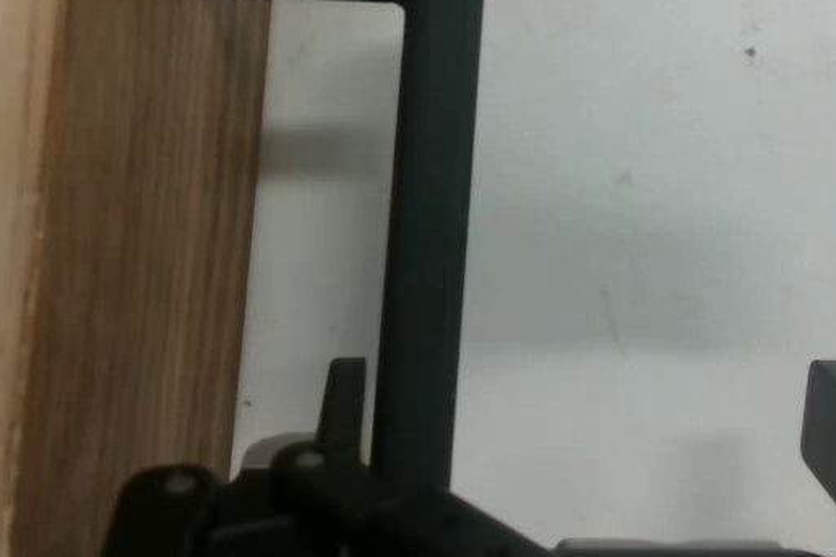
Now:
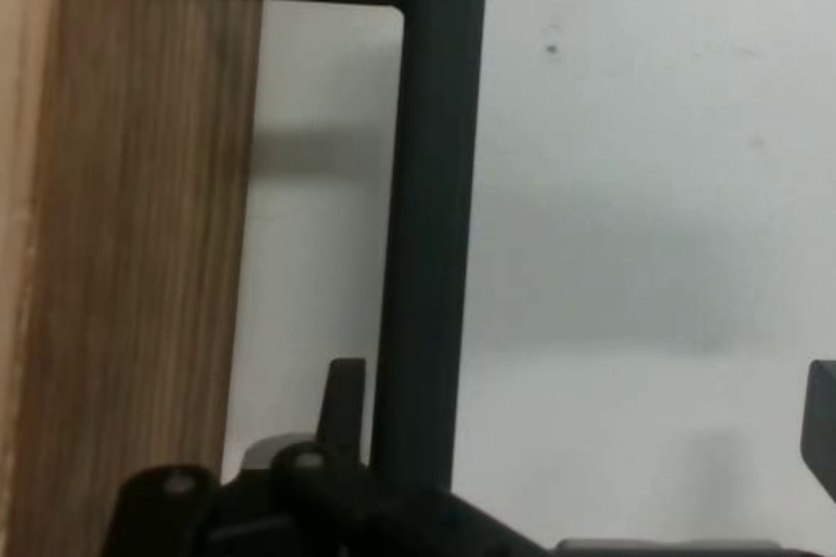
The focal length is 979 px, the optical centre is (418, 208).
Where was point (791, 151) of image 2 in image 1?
out of view
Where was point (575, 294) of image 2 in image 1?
[780, 301]
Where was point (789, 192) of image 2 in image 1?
out of view
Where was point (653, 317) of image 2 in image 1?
out of view
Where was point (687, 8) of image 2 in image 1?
out of view
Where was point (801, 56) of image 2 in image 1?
out of view
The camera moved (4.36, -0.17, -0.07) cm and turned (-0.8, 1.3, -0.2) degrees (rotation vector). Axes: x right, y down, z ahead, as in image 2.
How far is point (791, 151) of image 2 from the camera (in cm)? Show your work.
Match in image 1: out of view, so can't triangulate
Estimated depth ≈ 24.4 cm
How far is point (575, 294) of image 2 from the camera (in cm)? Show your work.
Match in image 1: (780, 301)
Lens distortion: small
Corrected for the turn = (780, 301) rotated by (0.8, -1.3, 0.2) degrees = (754, 288)
Disparity in x = 754 − 575 = 179 px
Pixels from centre = 754 − 418 = 336 px
Depth = (focal length × move right − pixels from centre × move ahead) / disparity = (979 × 4.36 − 336 × (-0.07)) / 179 = (4268.44 − (-23.52)) / 179 = 4291.96 / 179 = 24.0 cm
